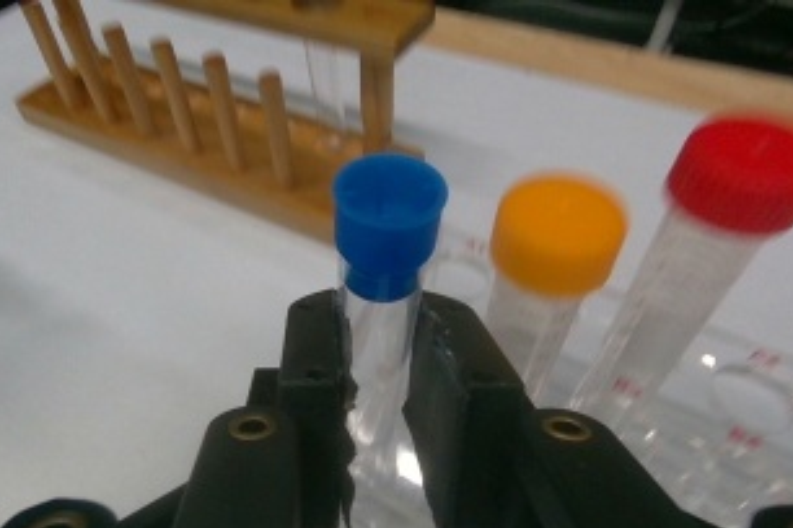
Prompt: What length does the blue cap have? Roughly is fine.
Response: 0.02 m.

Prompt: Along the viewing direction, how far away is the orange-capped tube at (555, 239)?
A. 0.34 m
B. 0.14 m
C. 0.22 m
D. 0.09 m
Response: D. 0.09 m

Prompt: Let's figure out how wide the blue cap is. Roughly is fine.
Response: 0.01 m.

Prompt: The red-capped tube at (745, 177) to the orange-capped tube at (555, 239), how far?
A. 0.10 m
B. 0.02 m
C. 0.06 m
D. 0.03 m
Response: D. 0.03 m

